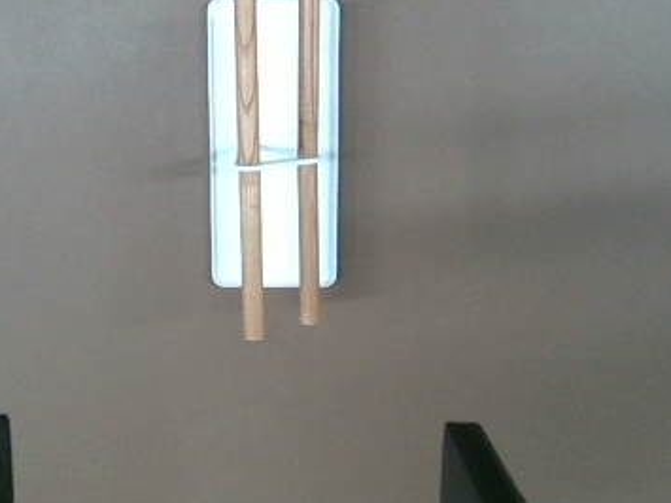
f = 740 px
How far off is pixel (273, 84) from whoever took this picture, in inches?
23.0 in
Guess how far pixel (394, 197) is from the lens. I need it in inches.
24.6 in
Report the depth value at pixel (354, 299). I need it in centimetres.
64.3 cm
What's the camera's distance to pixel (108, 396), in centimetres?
64.8 cm
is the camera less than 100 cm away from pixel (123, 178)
yes
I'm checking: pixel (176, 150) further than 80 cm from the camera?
no
